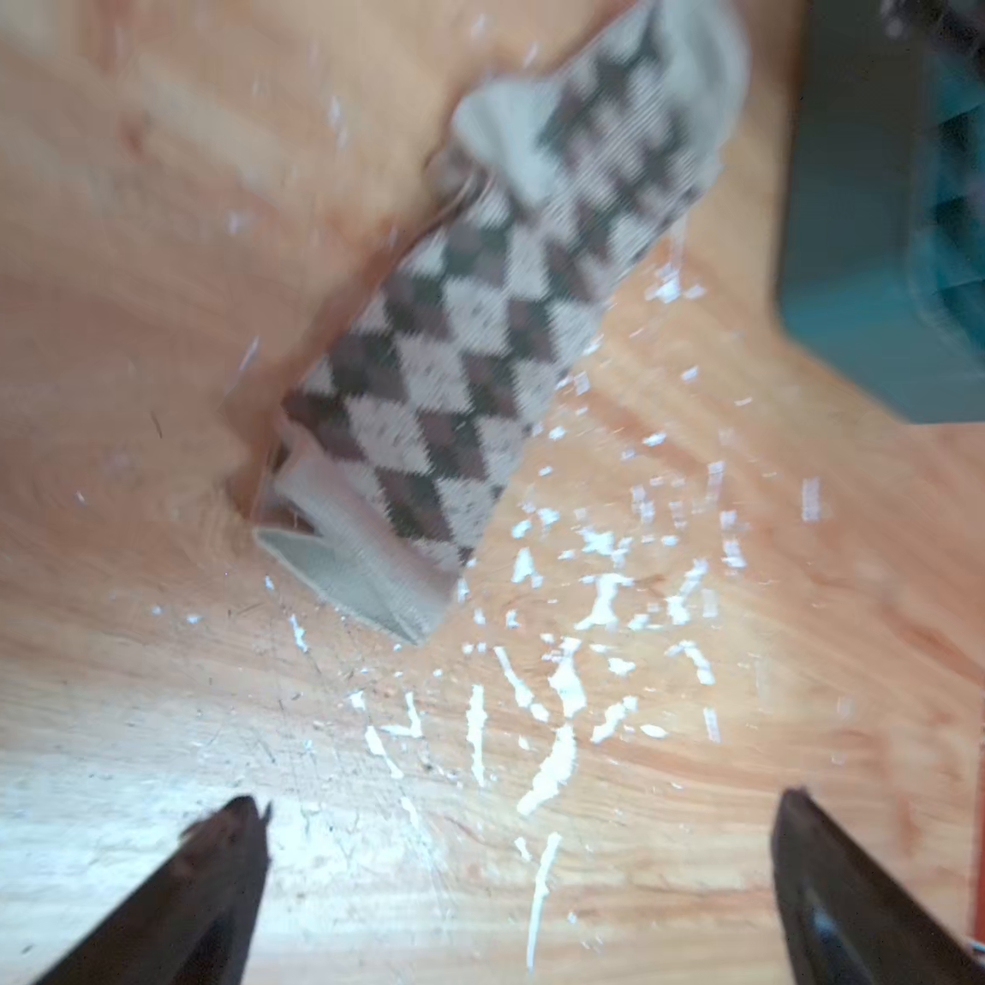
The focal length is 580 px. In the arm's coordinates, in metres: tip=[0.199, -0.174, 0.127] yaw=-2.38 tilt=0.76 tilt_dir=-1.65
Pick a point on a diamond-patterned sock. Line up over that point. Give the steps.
Diamond-patterned sock: pixel (581, 158)
Spot straight below the gripper: (295, 665)
Gap right in the picture ≈ 0.119 m
Gap up in the picture ≈ 0.191 m
Picture right, in the arm's axes = (cos(yaw), sin(yaw)) = (cos(-2.38), sin(-2.38)) = (-0.724, -0.690)
Picture up, in the arm's axes = (-sin(yaw), cos(yaw)) = (0.690, -0.724)
Move = gap right × picture right + gap up × picture up = 0.119 × (-0.724, -0.690) + 0.191 × (0.690, -0.724) = (0.046, -0.220) m
New position = tip + move = (0.199, -0.174) + (0.046, -0.220) = (0.245, -0.394) m
Distance to move = √(0.046² + (-0.220)²) = 0.225 m
Already lined up (within 0.02 m)? 0.225 ≥ 0.02, so no
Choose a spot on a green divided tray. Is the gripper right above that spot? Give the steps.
Green divided tray: pixel (912, 269)
Spot straight below the gripper: (295, 665)
Gap right in the picture ≈ 0.283 m
Gap up in the picture ≈ 0.160 m
Picture right, in the arm's axes = (cos(yaw), sin(yaw)) = (cos(-2.38), sin(-2.38)) = (-0.724, -0.690)
Picture up, in the arm's axes = (-sin(yaw), cos(yaw)) = (0.690, -0.724)
Move = gap right × picture right + gap up × picture up = 0.283 × (-0.724, -0.690) + 0.160 × (0.690, -0.724) = (-0.094, -0.311) m
New position = tip + move = (0.199, -0.174) + (-0.094, -0.311) = (0.105, -0.485) m
Distance to move = √((-0.094)² + (-0.311)²) = 0.325 m
Lined up (within 0.02 m)? 0.325 ≥ 0.02, so no
